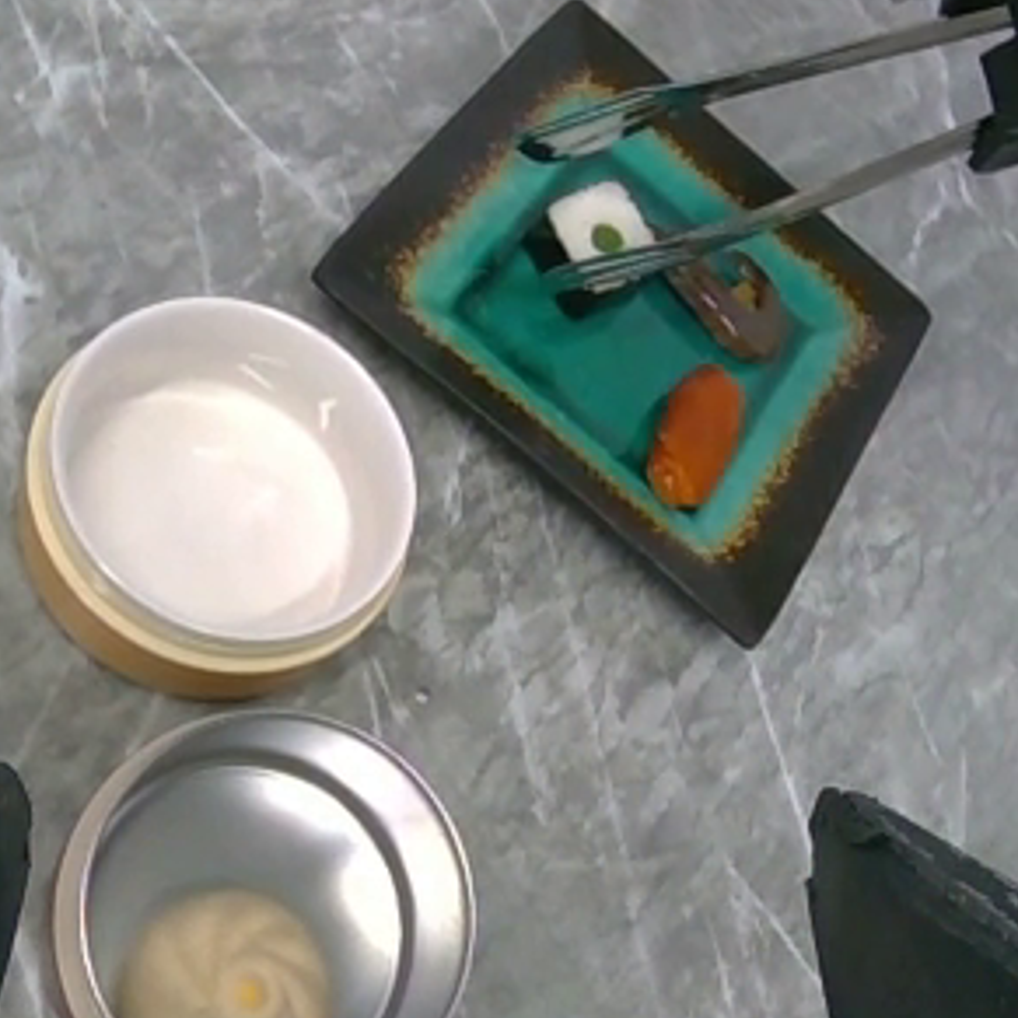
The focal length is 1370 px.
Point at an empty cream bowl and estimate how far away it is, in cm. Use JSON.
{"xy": [222, 488], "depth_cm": 43.8}
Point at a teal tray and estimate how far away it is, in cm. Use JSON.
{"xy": [816, 477], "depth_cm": 54.0}
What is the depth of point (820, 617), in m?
0.546
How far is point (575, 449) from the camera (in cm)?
49.7
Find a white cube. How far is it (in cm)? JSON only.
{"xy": [603, 225], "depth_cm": 51.8}
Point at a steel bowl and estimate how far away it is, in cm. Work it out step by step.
Position in the image: (386, 855)
Edges: (54, 923), (474, 923)
Apparent size = 474 − 54 = 420 px
Actual size ≈ 11.6 cm
Distance = focal length × actual size / apparent size = 1370 × 11.6 / 420 = 37.8 cm
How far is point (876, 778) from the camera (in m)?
0.533
